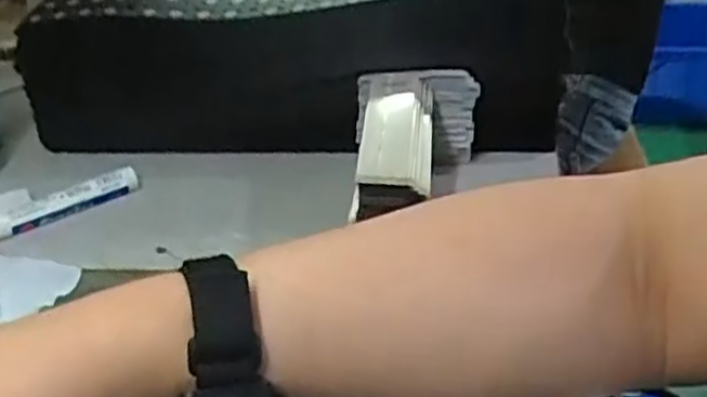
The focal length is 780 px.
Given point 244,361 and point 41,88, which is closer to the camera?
point 244,361

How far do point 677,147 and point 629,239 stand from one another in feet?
8.299

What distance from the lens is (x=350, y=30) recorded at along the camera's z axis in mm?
520

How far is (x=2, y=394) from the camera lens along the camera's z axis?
0.264 m

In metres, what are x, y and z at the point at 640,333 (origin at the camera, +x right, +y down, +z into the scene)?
(0.110, 0.052, 0.309)

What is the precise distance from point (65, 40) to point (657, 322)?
1.413 ft

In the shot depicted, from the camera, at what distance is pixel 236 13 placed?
1.758 ft

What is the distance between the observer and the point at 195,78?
55.0 cm

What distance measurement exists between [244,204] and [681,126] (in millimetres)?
2473

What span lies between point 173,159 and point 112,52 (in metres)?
0.089

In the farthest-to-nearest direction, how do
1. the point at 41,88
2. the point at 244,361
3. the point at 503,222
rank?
the point at 41,88 > the point at 503,222 > the point at 244,361

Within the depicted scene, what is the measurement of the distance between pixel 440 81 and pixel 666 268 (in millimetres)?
233

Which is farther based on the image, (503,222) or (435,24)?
(435,24)

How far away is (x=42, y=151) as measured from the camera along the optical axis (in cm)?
59.2

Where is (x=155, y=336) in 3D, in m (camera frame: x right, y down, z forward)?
(-0.072, 0.050, 0.283)

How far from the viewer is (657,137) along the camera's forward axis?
8.409ft

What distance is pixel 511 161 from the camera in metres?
0.539

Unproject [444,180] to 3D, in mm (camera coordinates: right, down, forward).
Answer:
(62, -13, 536)

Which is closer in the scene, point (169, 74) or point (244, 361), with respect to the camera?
point (244, 361)

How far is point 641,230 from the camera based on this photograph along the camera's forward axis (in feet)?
1.005

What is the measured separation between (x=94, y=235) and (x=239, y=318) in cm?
23.5

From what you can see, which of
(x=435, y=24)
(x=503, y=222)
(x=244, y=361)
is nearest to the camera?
(x=244, y=361)

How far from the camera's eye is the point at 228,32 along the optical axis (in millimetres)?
531
